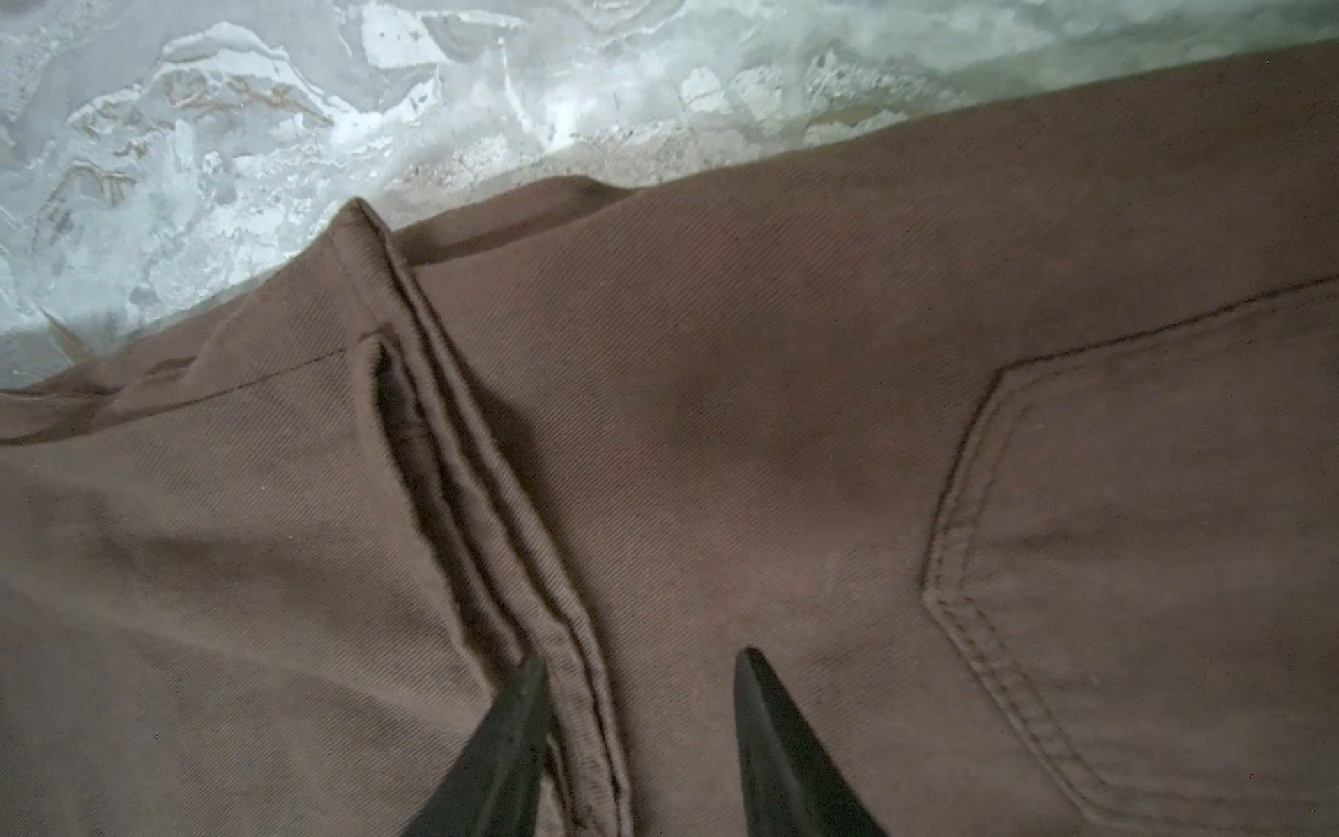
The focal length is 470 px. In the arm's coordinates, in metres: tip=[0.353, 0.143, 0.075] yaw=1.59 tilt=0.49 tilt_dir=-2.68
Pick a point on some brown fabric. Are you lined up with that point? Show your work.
Brown fabric: at (899, 405)
Spot straight below the gripper: (671, 578)
Gap right in the image ≈ 0.063 m
Gap up in the image ≈ 0.051 m
Image right, in the arm's axes = (cos(yaw), sin(yaw)) = (cos(1.59), sin(1.59)) = (-0.019, 1.000)
Image up, in the arm's axes = (-sin(yaw), cos(yaw)) = (-1.000, -0.019)
Move = gap right × image right + gap up × image up = 0.063 × (-0.019, 1.000) + 0.051 × (-1.000, -0.019) = (-0.052, 0.062) m
Target = tip + move = (0.353, 0.143) + (-0.052, 0.062) = (0.301, 0.205) m
Length of the move = √((-0.052)² + 0.062²) = 0.081 m
Lined up (within 0.02 m)? 0.081 ≥ 0.02, so no
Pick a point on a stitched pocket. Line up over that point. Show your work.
Stitched pocket: at (1132, 573)
Spot straight below the gripper: (671, 578)
Gap right in the image ≈ 0.115 m
Gap up in the image ≈ 0.012 m
Image right, in the arm's axes = (cos(yaw), sin(yaw)) = (cos(1.59), sin(1.59)) = (-0.019, 1.000)
Image up, in the arm's axes = (-sin(yaw), cos(yaw)) = (-1.000, -0.019)
Move = gap right × image right + gap up × image up = 0.115 × (-0.019, 1.000) + 0.012 × (-1.000, -0.019) = (-0.014, 0.115) m
Target = tip + move = (0.353, 0.143) + (-0.014, 0.115) = (0.339, 0.258) m
Length of the move = √((-0.014)² + 0.115²) = 0.116 m
Lined up before the move (within 0.02 m)? 0.116 ≥ 0.02, so no
